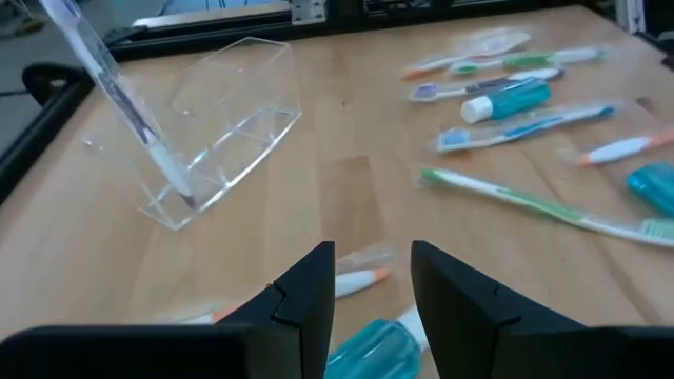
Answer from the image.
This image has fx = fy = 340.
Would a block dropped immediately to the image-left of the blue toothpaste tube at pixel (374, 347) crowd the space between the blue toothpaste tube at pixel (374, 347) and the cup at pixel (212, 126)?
yes
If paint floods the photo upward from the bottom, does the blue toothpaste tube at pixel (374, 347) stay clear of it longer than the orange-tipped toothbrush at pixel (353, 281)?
no
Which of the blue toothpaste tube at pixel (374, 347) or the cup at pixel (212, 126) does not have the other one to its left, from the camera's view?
the cup
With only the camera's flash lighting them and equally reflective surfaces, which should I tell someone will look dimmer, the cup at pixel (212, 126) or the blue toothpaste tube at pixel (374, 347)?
the cup
